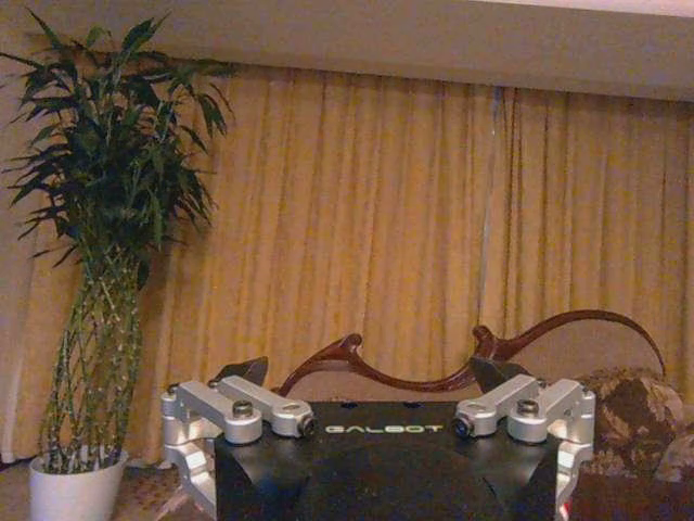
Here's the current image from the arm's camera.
How far off is the curtain near [358, 217] from whoever took this picture?
2.41 m.
Which of these two is further from the camera: the tall potted plant near [104, 251], point [609, 210]?
Point [609, 210].
What depth does the camera see point [307, 263] at?
2.39 m.
Judging from the image, how far is the tall potted plant near [104, 251] from the curtain near [358, 217]?
1.28 m.
What's the length of the vector from point [609, 210] to point [395, 151]?
1.29 m.
Estimate the camera's range to point [552, 269].
2.42 m.
Distance of point [606, 75] from the lens?
2.17 m.
